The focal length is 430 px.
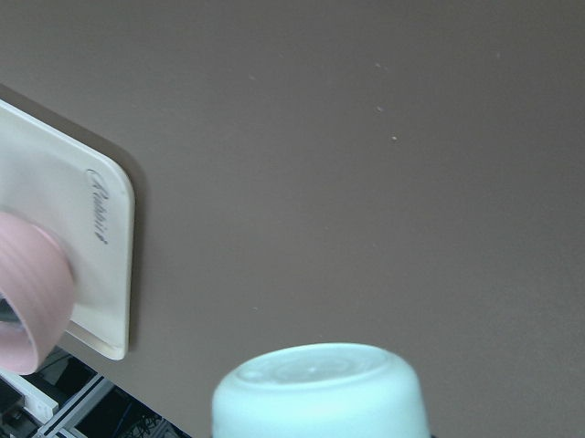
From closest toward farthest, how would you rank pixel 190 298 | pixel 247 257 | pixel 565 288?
pixel 565 288
pixel 247 257
pixel 190 298

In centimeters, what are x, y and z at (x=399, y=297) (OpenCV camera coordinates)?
(8.2, 5.8, 32.7)

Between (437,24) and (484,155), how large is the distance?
7.9 centimetres

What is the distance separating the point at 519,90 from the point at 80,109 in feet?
1.129

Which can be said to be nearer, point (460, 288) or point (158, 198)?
point (460, 288)

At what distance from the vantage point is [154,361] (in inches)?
21.14

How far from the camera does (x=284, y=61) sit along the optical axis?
0.275 metres

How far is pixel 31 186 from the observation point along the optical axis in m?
0.454

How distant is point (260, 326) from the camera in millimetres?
414

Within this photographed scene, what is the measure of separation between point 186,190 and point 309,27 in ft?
0.577

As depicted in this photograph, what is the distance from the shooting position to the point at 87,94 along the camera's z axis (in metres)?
0.363

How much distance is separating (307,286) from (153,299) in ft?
0.664

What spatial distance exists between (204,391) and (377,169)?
14.67 inches

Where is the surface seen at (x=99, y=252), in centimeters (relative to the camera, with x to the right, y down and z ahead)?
(-21.0, 3.3, 46.1)

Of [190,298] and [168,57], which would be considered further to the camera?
[190,298]

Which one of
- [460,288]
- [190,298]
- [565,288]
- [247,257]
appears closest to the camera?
[565,288]

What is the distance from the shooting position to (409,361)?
35.4cm

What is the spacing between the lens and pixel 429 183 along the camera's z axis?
274 millimetres

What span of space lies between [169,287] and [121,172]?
132mm

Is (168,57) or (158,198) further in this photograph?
(158,198)

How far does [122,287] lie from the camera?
473mm

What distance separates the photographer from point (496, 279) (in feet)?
0.937

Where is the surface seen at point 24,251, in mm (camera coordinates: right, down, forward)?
(-275, 31, 434)
